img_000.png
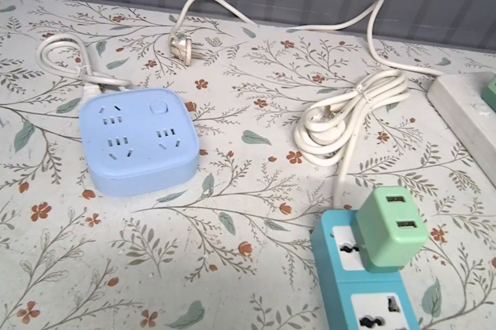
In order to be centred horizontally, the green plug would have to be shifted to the left.
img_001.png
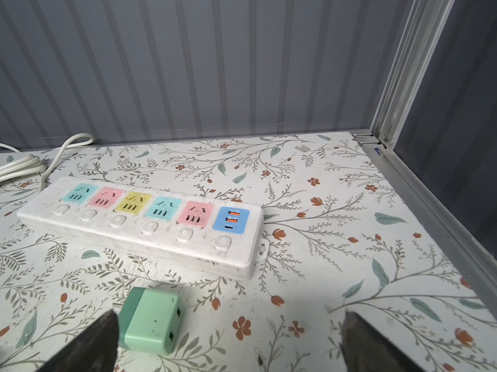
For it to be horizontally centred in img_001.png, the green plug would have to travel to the right.
